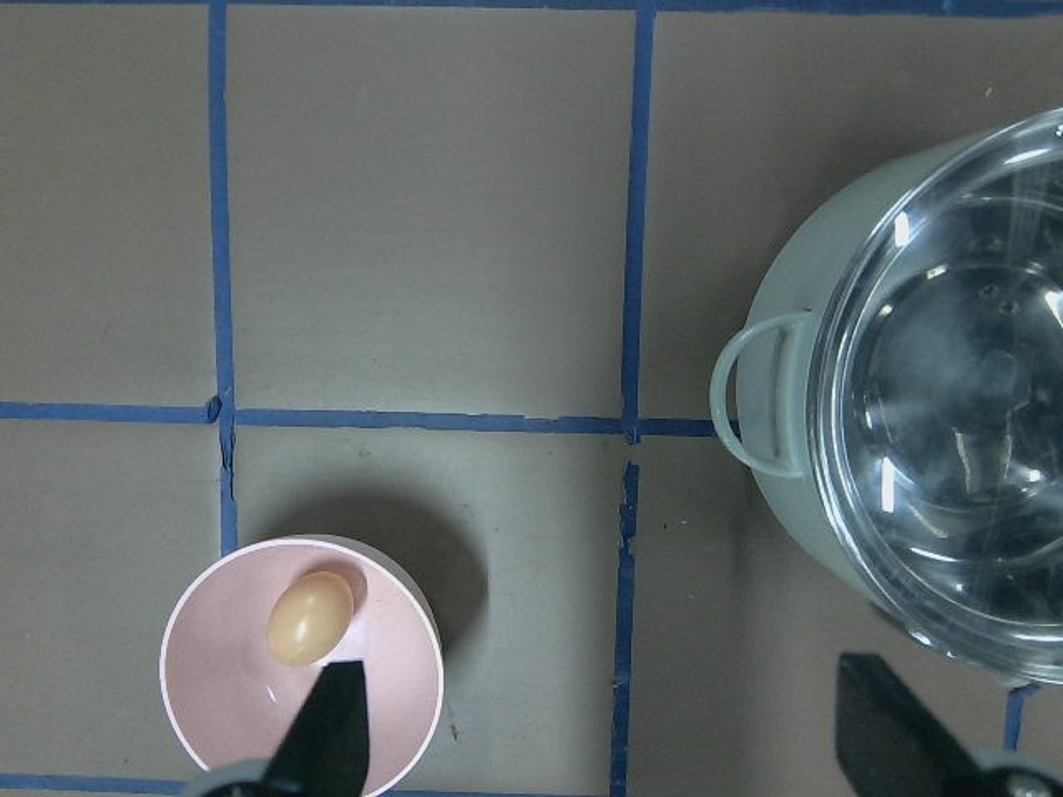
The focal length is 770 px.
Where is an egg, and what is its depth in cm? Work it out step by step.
Location: (311, 615)
Edges: (281, 662), (338, 576)
Size in the image = √((338 - 281)² + (662 - 576)²) = 103 px
Real size ≈ 5.5 cm
Distance = focal length · real size / size in the image = 770 · 5.5 / 103 = 41.1 cm
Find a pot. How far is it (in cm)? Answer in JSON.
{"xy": [894, 356], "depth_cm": 40.3}
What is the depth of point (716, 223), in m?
0.439
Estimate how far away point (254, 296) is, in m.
0.449
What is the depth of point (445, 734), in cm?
47.8
